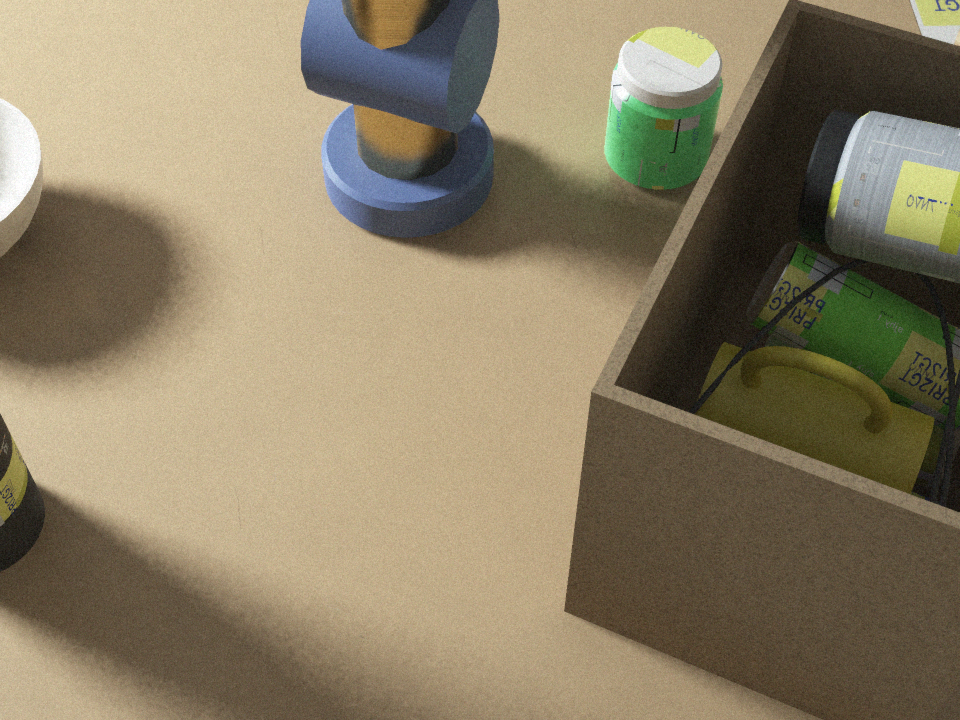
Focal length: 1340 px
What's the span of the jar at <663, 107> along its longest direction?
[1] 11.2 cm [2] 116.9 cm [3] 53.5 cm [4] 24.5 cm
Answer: 1
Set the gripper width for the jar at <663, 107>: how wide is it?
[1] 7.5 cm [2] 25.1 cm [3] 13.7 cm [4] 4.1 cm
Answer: 1
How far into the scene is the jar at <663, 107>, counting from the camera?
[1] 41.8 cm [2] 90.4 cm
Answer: 2
